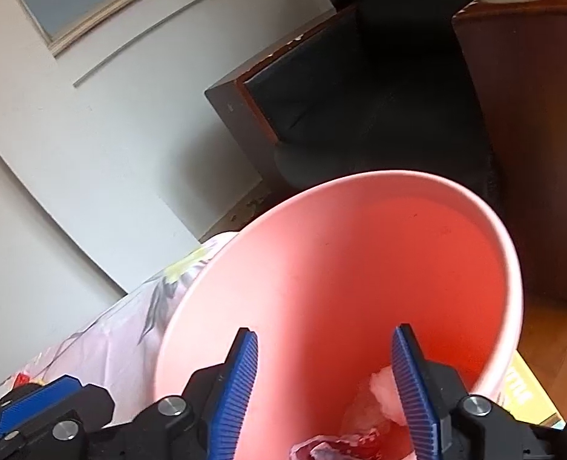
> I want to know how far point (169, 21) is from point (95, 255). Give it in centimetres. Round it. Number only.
83
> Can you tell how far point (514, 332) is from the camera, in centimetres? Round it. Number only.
12
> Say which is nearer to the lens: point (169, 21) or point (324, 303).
point (324, 303)
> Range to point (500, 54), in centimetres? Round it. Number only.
34
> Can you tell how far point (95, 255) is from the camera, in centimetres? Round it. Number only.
98
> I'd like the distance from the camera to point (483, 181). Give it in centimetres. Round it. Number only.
46
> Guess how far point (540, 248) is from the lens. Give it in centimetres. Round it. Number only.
50
